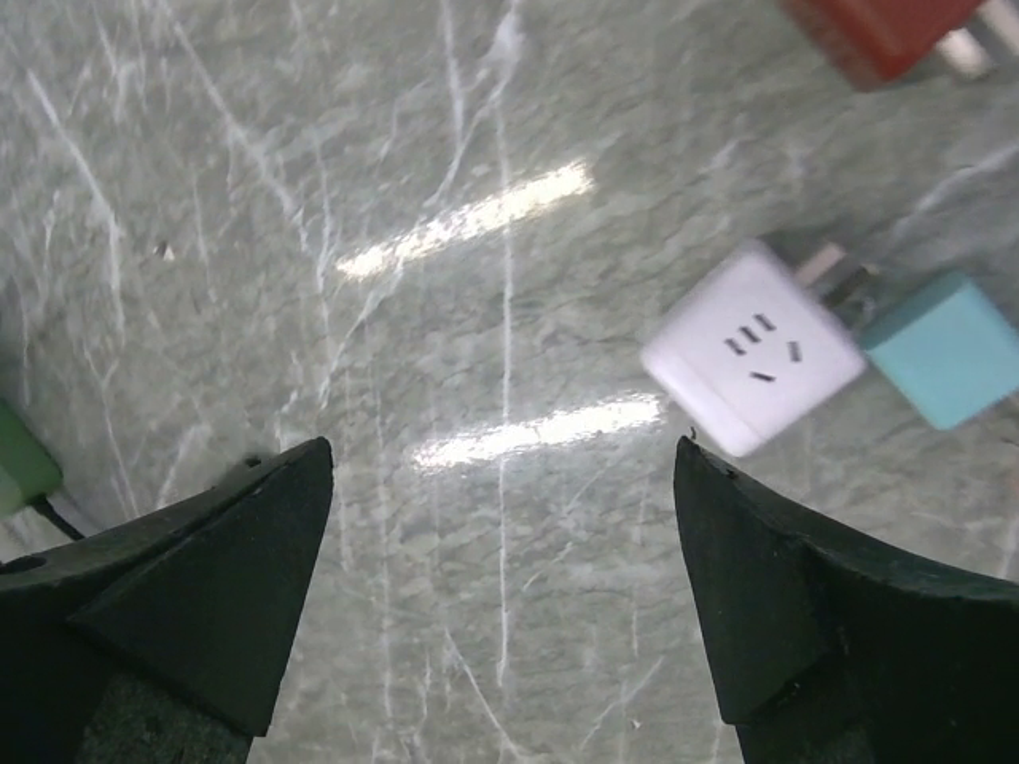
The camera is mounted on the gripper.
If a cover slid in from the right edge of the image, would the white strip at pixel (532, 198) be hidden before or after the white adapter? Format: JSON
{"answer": "after"}
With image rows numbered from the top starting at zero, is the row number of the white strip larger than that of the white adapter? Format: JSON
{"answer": "no"}
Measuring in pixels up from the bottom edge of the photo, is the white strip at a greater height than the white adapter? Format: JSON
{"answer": "yes"}
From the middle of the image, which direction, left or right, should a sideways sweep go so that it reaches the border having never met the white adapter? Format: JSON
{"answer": "left"}
